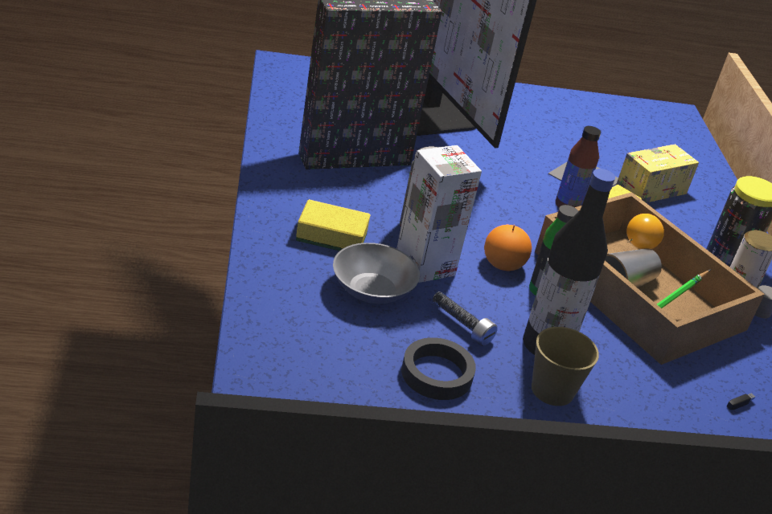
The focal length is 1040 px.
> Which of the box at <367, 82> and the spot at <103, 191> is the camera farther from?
the spot at <103, 191>
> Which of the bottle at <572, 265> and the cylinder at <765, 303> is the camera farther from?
the cylinder
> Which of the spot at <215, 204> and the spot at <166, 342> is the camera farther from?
the spot at <215, 204>
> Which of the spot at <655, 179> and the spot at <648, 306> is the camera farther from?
the spot at <655, 179>
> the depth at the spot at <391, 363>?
4.8 ft
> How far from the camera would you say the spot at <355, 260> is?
5.3 ft
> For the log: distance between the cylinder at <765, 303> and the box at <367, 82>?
2.5 ft
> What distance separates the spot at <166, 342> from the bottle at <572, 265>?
5.1 ft
